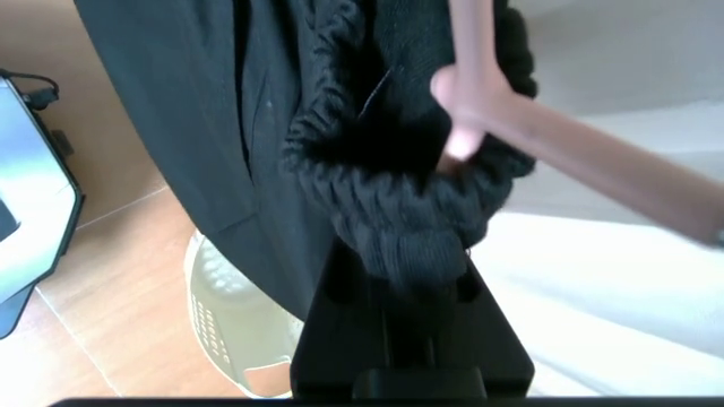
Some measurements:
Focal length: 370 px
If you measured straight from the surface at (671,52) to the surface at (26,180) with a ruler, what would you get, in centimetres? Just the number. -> 99.0
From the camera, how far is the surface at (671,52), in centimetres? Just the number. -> 34.7
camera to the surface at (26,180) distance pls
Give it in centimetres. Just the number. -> 67.2
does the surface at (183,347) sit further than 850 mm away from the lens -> Yes.
